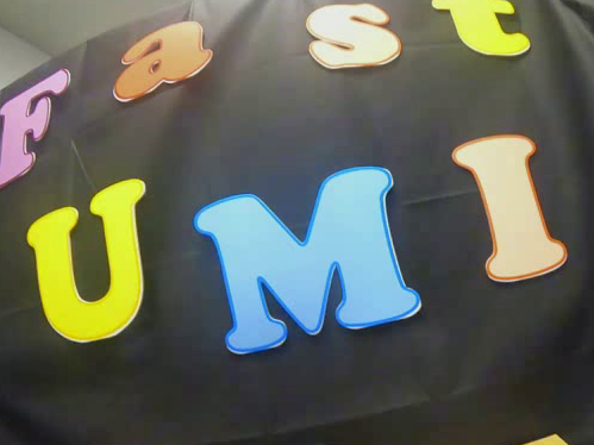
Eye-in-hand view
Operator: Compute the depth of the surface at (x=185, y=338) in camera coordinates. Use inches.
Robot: 25.3 inches.
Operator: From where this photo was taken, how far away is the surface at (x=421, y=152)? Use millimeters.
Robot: 659 millimeters.
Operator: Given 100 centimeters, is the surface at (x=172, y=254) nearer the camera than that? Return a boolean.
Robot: True
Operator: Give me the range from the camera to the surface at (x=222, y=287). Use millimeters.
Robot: 651 millimeters.
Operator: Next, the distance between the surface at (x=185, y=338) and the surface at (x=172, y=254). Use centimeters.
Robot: 17.2 centimeters.
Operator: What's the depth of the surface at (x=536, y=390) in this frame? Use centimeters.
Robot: 55.5 centimeters.
